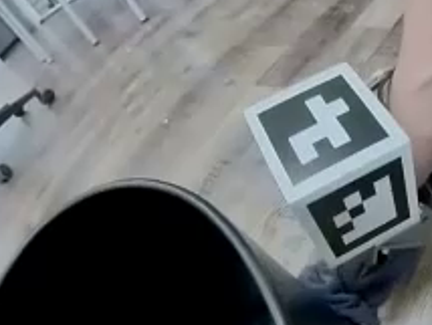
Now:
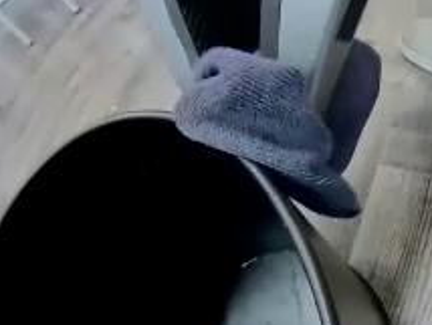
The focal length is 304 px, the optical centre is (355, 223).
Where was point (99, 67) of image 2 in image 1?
[158, 79]
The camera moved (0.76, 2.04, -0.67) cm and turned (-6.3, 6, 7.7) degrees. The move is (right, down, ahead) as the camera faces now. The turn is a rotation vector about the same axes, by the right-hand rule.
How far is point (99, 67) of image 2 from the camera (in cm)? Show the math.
Match in image 1: (158, 79)
Lens distortion: too large to triangulate
Estimated depth: about 58.8 cm
